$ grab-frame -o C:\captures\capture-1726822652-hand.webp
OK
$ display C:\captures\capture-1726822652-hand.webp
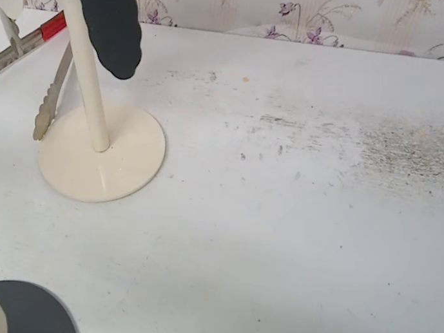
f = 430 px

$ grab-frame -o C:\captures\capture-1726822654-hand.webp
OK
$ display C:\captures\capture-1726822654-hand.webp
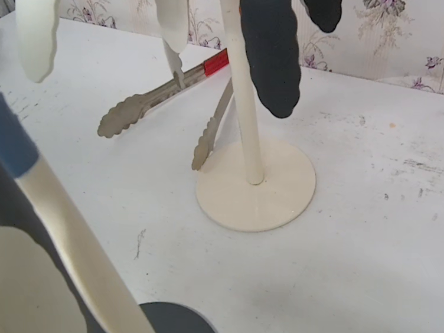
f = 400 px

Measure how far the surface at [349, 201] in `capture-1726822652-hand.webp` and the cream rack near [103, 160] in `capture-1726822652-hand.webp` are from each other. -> 23.6 centimetres.
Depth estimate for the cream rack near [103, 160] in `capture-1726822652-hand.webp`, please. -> 44.4 centimetres.
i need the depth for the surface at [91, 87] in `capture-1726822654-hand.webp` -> 64.7 centimetres.
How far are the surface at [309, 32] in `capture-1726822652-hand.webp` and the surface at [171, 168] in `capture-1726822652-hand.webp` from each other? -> 32.2 centimetres.
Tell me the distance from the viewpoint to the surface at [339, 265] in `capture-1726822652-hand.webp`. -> 40.4 centimetres.
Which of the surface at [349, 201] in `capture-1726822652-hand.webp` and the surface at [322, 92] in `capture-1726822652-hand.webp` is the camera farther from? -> The surface at [322, 92] in `capture-1726822652-hand.webp`.
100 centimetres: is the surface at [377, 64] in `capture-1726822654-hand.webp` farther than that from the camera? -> No.
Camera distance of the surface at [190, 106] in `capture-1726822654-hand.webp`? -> 58.4 centimetres.
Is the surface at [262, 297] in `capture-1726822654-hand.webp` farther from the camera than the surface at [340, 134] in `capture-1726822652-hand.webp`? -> No.
